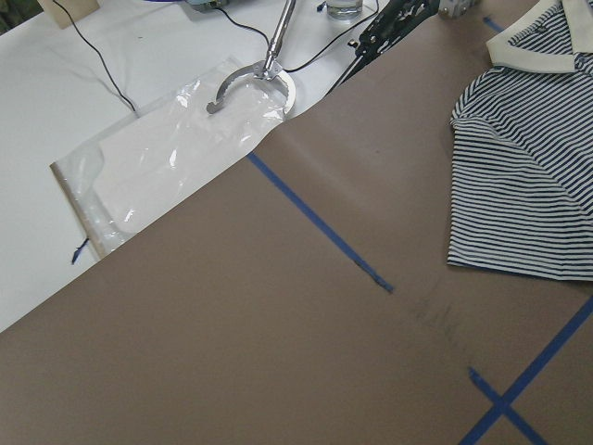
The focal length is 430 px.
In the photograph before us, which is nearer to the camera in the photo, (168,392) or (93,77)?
(168,392)

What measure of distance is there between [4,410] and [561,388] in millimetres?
558

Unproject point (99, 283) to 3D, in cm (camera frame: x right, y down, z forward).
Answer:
(-23.0, 6.8, 50.3)

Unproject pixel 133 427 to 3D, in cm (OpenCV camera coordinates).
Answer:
(-16.2, 20.1, 42.7)

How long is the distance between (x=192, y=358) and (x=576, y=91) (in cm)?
57.9

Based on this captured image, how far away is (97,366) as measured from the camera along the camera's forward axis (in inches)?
18.04

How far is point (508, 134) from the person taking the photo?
0.541 metres

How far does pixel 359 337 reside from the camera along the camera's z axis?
0.446m

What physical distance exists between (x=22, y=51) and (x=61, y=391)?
29.28 inches

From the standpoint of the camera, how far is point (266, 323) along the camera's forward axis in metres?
0.462

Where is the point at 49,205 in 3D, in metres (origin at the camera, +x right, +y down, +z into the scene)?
(-0.395, -0.031, 0.688)

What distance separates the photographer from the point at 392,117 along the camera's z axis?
0.572 metres

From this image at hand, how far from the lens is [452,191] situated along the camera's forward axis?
1.682ft

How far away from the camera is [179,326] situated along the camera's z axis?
0.470m

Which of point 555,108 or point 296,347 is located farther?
point 555,108

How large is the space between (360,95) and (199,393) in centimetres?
42.7

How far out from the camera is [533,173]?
511 mm

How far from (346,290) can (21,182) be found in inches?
23.06

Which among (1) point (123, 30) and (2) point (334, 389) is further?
(1) point (123, 30)

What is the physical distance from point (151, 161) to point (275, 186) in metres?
0.275

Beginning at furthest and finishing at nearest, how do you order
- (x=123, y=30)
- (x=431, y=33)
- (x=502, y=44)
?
(x=123, y=30)
(x=431, y=33)
(x=502, y=44)

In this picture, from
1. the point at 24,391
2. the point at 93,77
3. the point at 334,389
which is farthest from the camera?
the point at 93,77

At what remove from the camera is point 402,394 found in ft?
1.369
